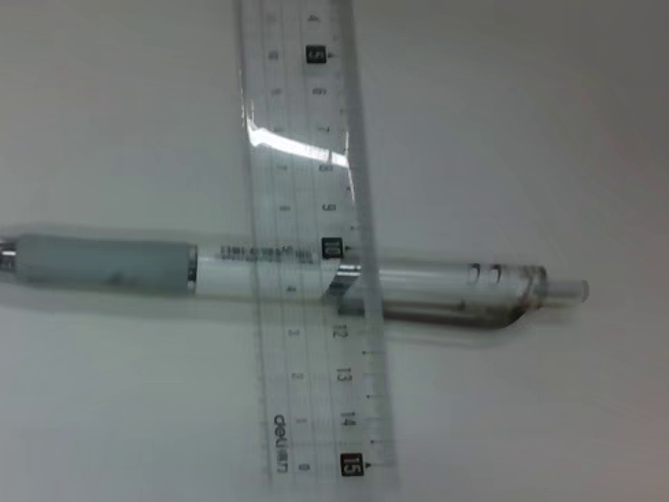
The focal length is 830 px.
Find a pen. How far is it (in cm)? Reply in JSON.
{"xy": [451, 294], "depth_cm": 19.5}
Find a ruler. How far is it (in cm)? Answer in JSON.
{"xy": [322, 357], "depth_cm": 18.3}
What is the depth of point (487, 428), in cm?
19.8
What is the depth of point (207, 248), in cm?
19.0
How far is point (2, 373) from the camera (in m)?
0.186
